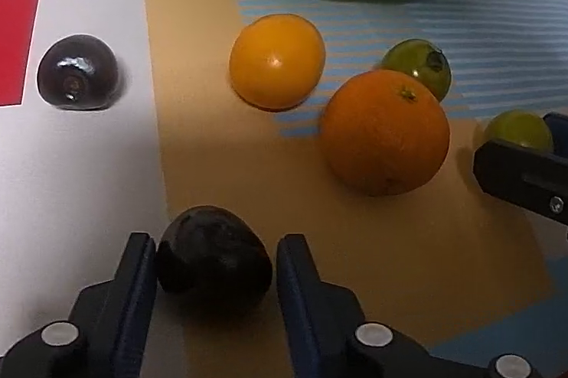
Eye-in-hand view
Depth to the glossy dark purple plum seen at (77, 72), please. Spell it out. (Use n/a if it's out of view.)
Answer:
fifteen centimetres
